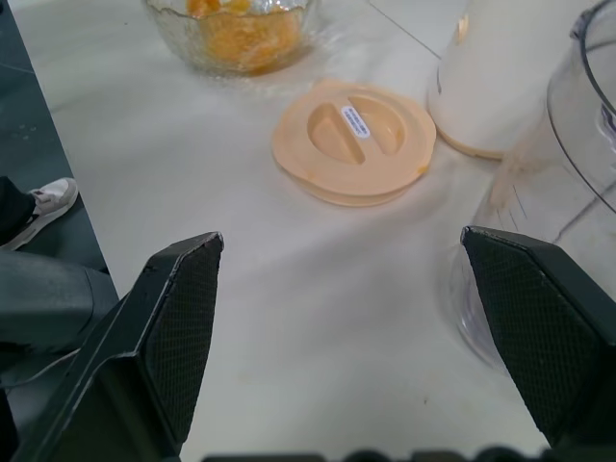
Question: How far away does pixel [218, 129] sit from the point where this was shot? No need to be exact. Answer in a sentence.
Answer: It's about 34 cm away.

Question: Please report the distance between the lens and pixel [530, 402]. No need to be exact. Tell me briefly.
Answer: About 7 cm.

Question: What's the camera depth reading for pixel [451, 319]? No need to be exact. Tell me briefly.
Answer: 25 cm from the camera.

